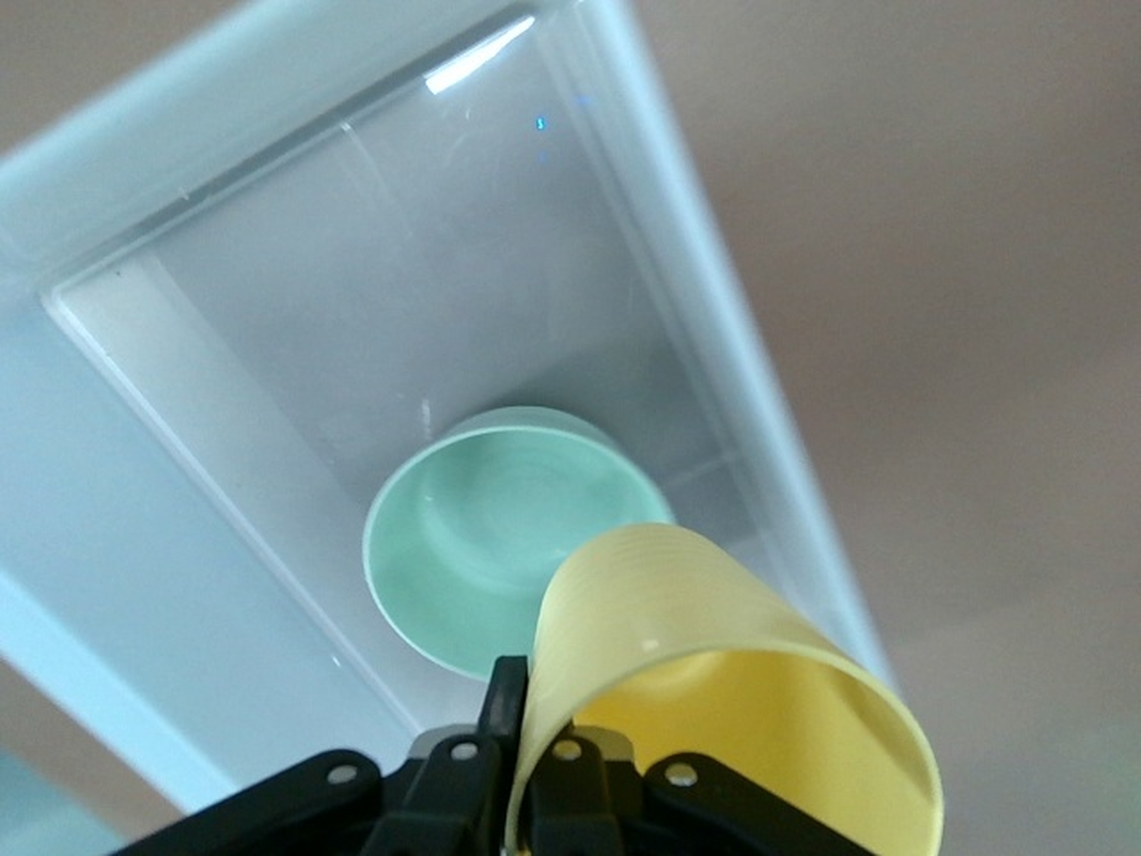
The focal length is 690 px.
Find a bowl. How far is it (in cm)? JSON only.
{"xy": [484, 553], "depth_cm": 31.8}
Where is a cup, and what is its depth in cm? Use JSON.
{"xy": [749, 712], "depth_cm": 18.8}
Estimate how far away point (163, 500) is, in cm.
30.8
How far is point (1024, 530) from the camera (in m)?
0.33
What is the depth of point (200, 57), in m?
0.23
